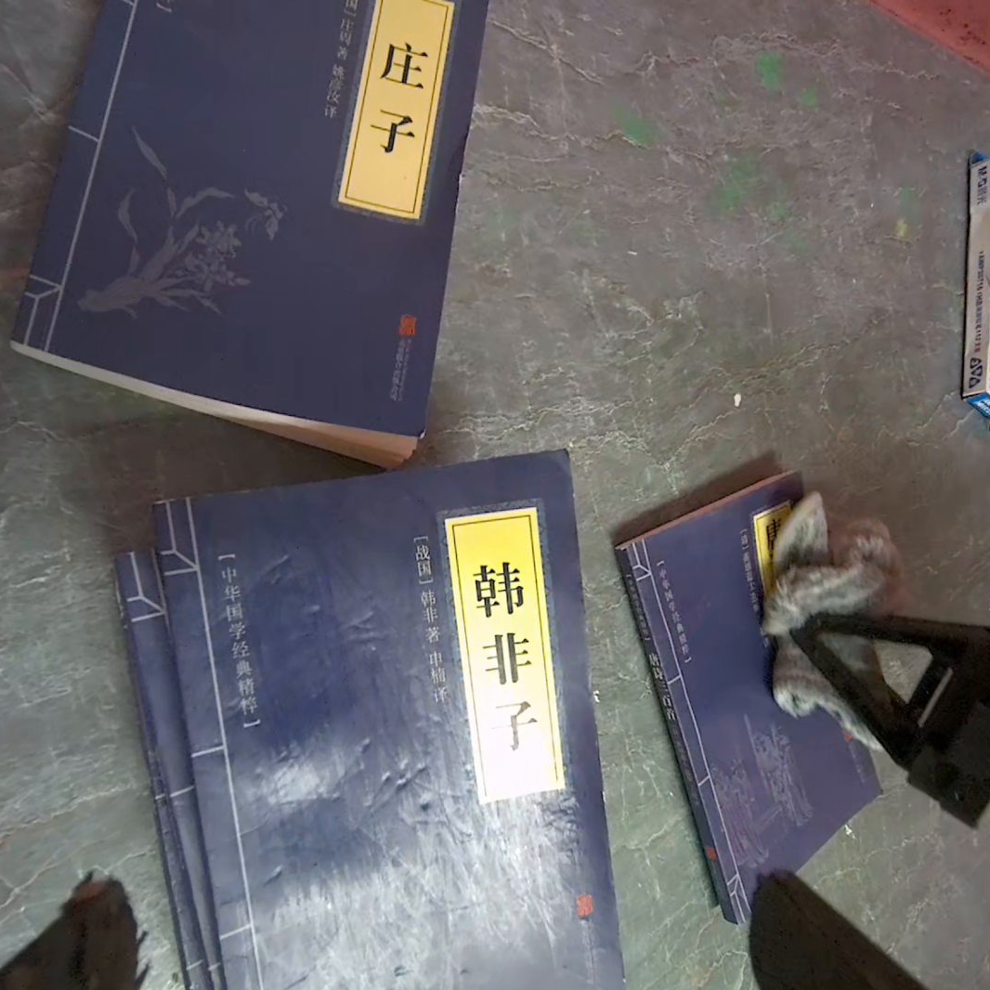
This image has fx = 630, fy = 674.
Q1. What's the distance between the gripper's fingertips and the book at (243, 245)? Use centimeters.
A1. 20.8cm.

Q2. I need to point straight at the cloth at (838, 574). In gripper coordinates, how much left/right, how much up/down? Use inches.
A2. Move the gripper 7.8in to the right and 2.5in down.

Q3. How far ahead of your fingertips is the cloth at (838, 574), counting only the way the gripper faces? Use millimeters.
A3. 214mm or so.

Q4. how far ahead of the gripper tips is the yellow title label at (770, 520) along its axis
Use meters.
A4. About 0.254m along the axis.

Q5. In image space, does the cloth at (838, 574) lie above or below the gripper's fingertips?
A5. In the shot, the cloth at (838, 574) is above the gripper's fingertips.

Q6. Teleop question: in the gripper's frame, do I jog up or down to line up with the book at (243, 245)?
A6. For pointing at the book at (243, 245), the required vertical shift in the gripper's own frame is up.

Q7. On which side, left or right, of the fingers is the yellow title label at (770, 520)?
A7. Going by the photo, right.

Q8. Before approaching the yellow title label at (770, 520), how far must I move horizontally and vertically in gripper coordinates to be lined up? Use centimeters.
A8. You'd move 18.0cm to the right and 5.3cm down.

